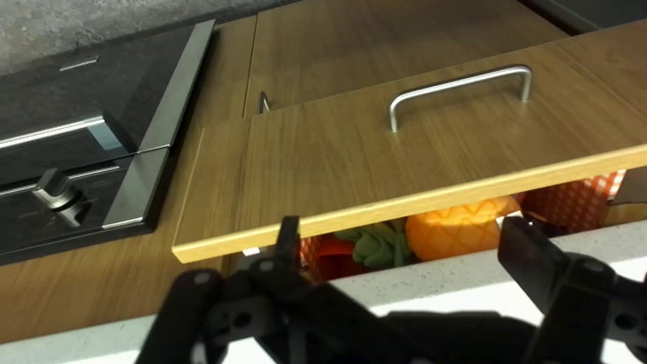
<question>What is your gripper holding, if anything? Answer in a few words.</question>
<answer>Nothing, it's empty.</answer>
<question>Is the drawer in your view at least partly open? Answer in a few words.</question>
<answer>Yes, it's partly open.</answer>
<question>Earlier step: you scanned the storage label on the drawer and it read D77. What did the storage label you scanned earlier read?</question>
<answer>The storage label read D77.</answer>
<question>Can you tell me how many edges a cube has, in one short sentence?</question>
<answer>A cube has twelve edges.</answer>
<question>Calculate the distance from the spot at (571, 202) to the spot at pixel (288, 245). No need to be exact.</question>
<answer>About 12 inches.</answer>
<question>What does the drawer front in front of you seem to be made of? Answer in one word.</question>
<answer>Wood</answer>
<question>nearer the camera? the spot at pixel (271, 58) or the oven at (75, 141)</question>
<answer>The oven at (75, 141).</answer>
